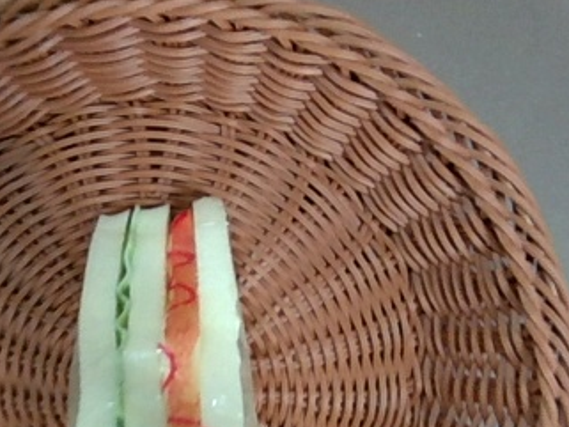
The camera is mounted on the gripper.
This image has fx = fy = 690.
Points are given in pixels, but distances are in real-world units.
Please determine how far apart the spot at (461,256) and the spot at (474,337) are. approx. 0.032 metres
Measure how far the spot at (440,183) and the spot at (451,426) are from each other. approx. 0.100 metres
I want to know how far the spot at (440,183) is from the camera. approx. 0.247 metres
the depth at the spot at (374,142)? approx. 0.251 metres
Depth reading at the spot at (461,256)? approx. 0.259 metres
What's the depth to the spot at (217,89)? approx. 0.249 metres
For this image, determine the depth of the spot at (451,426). approx. 0.277 metres
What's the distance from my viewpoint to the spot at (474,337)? approx. 0.265 metres
